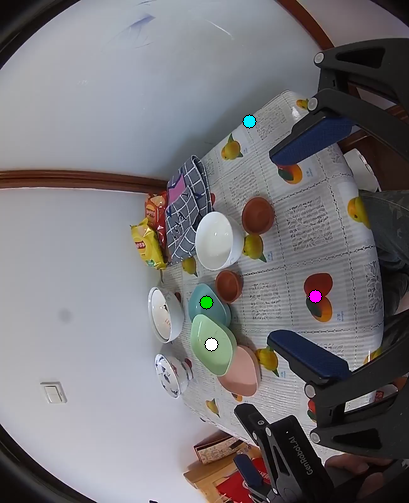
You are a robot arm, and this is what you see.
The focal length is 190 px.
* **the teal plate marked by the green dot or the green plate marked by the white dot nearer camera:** the green plate
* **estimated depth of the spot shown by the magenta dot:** 28.3 cm
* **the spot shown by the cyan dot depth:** 38.7 cm
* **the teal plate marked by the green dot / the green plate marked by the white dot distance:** 11.5 cm
